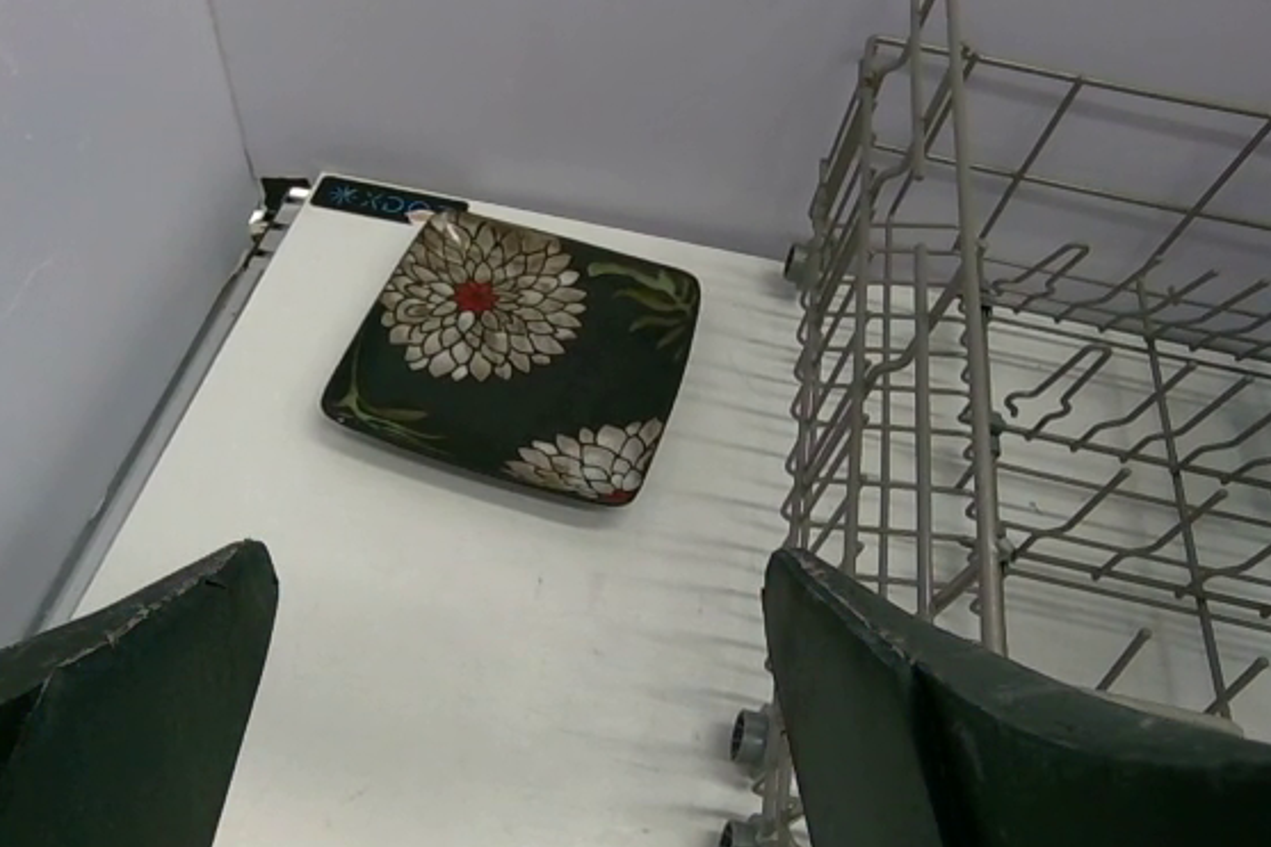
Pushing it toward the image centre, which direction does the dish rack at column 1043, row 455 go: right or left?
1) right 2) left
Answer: 2
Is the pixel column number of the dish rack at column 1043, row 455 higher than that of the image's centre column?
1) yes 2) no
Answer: 1
